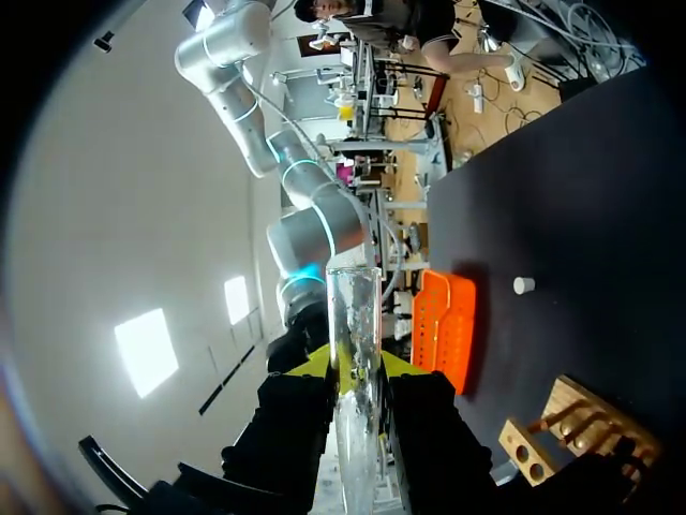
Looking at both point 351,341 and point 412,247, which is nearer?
point 351,341

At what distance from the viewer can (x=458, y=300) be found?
379mm

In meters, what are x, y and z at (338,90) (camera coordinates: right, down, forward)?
(-0.345, -3.771, 3.736)

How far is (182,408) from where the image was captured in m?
1.37

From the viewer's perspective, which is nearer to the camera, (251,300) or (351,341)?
(351,341)

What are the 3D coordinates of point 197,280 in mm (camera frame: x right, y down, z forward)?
(-1713, 129, 2065)

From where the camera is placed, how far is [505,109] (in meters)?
0.91

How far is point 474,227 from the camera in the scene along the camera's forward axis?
1.270 ft

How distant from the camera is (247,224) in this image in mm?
3473

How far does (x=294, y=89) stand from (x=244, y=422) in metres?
7.48

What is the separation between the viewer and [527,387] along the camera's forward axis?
22.0 cm

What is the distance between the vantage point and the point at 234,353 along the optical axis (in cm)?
264.9

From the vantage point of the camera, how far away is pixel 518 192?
0.25m

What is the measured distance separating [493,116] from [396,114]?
1.29m

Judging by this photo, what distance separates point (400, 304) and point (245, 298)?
2320mm

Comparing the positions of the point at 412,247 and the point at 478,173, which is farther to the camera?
the point at 412,247

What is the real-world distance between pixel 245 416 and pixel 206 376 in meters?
1.13
